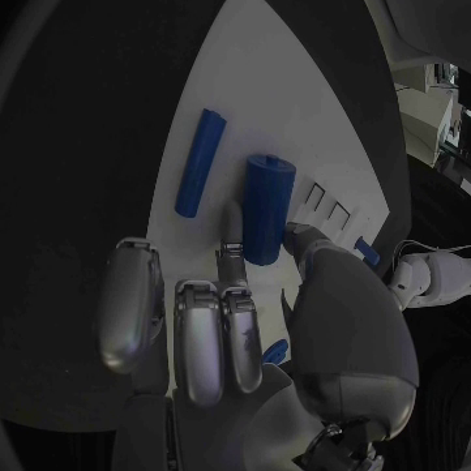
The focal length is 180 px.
For grasp planning: is the width of the thick cylinder more than 55 mm? Answer yes or no.
No
In the camera's frame, what displacement brings the thin bar @ (198, 162) to where the thick cylinder @ (265, 206) is? Give left/right, up/down and forward/back.
Right 35 mm, down 15 mm and forward 23 mm
